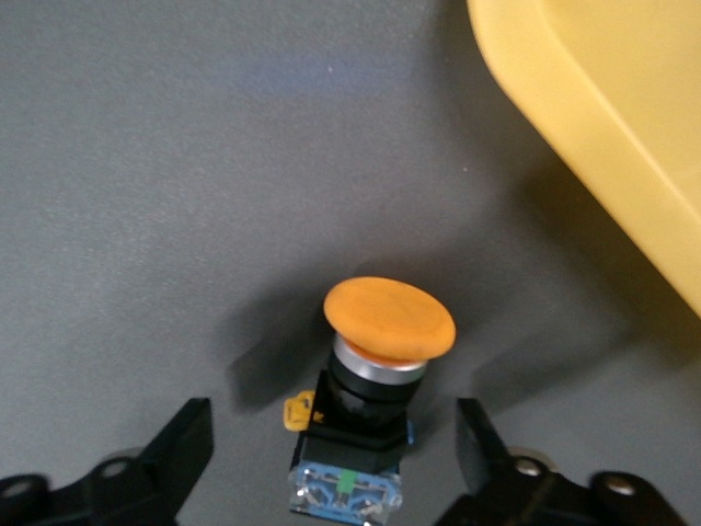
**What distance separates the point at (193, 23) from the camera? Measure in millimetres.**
118 millimetres

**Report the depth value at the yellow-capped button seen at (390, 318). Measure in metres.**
0.121 metres

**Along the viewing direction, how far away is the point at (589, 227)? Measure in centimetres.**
13.5 centimetres

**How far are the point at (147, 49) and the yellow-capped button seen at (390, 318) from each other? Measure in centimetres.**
10.4 centimetres

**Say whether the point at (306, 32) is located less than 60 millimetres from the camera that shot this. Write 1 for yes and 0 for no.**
0

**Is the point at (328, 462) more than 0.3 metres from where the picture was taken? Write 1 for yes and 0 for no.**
0

